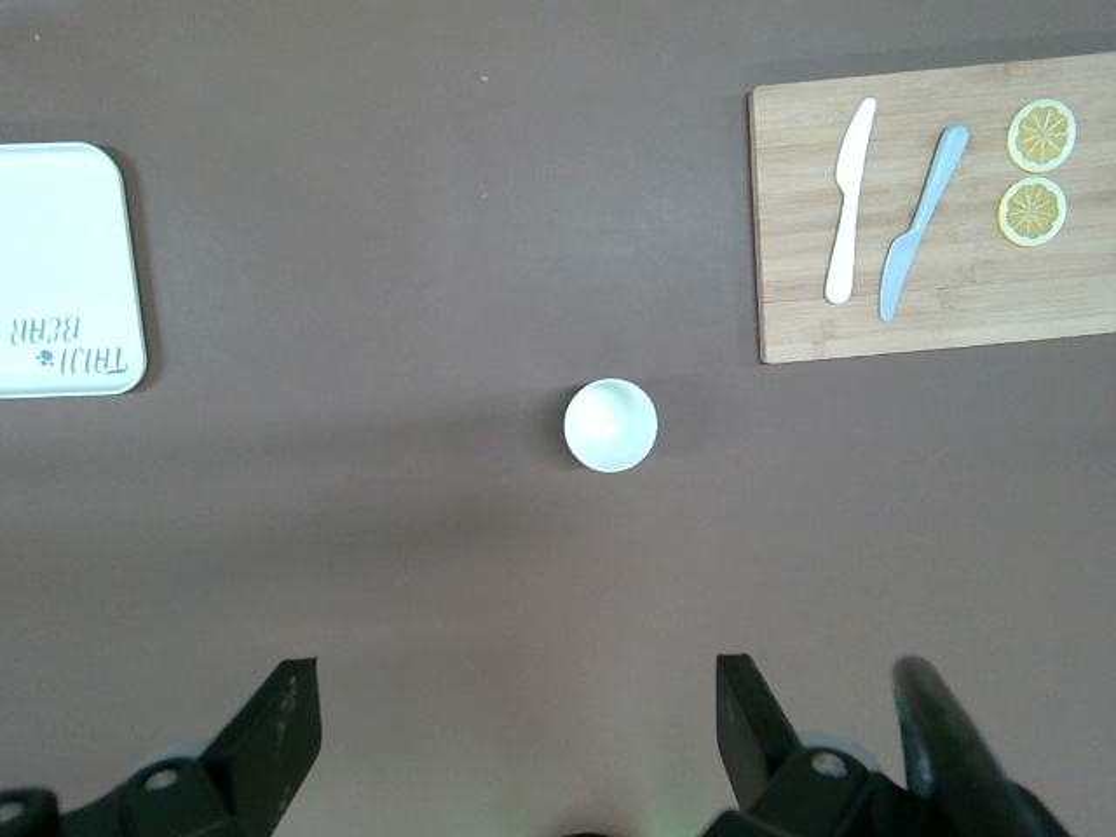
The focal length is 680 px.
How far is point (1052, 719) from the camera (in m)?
0.684
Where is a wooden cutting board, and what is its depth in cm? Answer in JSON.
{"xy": [979, 288], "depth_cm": 60.3}
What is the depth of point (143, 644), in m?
0.662
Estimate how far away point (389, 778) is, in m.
0.688
